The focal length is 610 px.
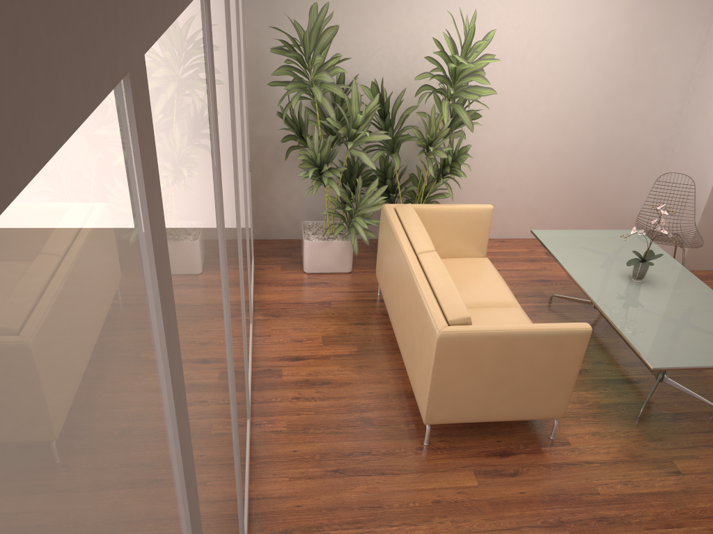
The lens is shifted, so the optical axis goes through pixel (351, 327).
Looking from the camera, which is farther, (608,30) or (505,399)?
(608,30)

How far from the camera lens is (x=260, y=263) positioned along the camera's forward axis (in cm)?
543

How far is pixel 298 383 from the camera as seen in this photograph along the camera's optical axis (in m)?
4.04

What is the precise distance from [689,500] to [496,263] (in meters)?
2.84

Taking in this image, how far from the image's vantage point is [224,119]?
210 cm

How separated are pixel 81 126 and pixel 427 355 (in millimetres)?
2977

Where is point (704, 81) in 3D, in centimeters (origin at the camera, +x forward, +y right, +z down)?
(538, 309, -215)

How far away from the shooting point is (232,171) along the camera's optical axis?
8.32ft

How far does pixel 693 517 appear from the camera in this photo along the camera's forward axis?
3.26 meters

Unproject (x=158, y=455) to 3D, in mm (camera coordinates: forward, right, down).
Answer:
(765, -241, 160)

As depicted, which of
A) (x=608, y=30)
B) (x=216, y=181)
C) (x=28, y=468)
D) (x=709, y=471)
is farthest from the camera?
(x=608, y=30)

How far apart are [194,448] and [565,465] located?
291 centimetres

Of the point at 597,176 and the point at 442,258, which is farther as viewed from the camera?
the point at 597,176

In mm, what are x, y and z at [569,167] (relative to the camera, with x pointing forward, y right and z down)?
(5832, 2062, -1508)

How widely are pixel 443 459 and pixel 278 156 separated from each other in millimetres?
3195

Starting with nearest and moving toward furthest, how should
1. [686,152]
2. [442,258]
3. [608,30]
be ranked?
[442,258], [608,30], [686,152]

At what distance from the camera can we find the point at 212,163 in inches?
62.7

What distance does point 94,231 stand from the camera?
1.67 ft

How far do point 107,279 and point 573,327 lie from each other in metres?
3.09

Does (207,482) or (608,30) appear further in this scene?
(608,30)

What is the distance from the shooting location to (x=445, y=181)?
5.50m

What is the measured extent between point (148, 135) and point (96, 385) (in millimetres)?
343

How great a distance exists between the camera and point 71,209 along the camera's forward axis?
17.7 inches
